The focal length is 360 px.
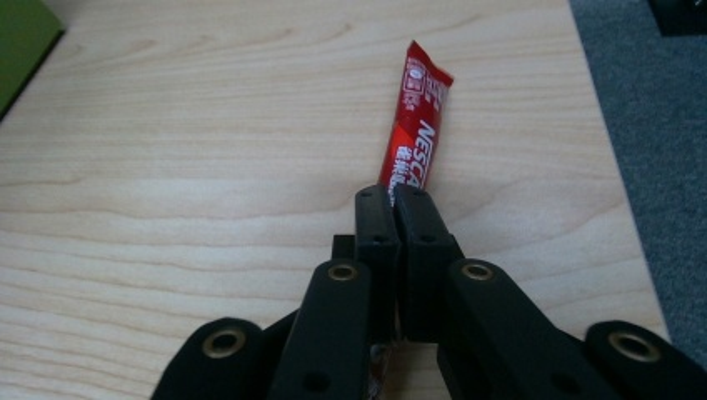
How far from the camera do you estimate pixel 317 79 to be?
17.6cm

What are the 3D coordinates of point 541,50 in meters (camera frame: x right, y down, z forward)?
(0.085, -0.067, 0.162)

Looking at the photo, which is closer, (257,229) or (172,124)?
(257,229)

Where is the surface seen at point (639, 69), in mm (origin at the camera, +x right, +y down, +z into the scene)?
(712, -324, 894)

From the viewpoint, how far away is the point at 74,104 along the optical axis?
196 mm

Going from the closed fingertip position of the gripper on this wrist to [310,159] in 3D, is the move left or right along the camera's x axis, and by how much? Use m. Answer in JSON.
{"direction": "left", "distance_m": 0.026}

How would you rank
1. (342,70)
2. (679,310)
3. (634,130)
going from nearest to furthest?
(342,70)
(679,310)
(634,130)

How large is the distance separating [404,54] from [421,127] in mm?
64

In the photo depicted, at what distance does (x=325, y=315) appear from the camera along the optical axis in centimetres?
6.0

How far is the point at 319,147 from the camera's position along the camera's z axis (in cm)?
15.5

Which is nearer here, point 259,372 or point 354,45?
point 259,372

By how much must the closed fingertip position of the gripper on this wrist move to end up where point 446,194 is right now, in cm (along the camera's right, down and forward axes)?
(2.6, -0.9, 2.4)

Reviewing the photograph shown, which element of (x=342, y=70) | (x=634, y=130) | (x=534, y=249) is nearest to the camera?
(x=534, y=249)

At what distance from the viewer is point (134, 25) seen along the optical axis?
0.22 metres

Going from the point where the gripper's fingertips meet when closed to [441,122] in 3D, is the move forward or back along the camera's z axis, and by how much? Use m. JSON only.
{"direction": "forward", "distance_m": 0.036}

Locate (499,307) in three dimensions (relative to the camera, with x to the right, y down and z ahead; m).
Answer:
(0.025, 0.019, 0.062)

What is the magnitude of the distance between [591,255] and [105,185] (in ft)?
0.65

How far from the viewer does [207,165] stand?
16.0cm

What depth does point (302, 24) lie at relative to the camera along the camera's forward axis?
0.20m

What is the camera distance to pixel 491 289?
0.07 m

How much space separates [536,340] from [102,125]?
0.692ft

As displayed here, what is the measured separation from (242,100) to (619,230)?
0.539ft

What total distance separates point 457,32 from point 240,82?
11.0 cm

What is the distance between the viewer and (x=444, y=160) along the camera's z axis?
143 millimetres

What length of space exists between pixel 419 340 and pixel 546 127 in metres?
0.11

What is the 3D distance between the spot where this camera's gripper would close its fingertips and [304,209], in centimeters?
4.1
